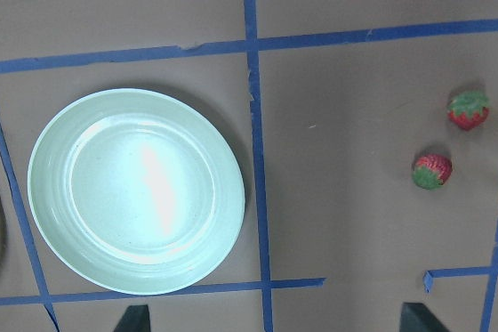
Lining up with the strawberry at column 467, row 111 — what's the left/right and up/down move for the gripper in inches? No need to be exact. 7 to the right, 3 up
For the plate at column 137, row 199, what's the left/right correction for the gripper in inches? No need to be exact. 5 to the left
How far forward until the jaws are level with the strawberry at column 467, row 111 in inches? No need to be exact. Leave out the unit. 8
